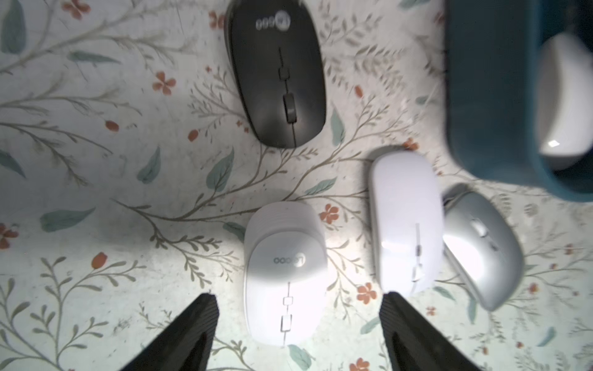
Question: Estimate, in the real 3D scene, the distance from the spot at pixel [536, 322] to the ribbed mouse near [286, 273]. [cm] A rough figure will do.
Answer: about 28 cm

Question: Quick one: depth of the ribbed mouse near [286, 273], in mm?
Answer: about 130 mm

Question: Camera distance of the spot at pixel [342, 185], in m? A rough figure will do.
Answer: about 0.17 m

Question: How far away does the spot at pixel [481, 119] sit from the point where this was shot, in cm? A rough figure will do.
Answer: about 14 cm

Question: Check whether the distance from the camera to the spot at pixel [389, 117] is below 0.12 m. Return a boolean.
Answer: false

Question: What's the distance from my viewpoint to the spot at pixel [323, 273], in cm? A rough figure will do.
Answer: about 14 cm

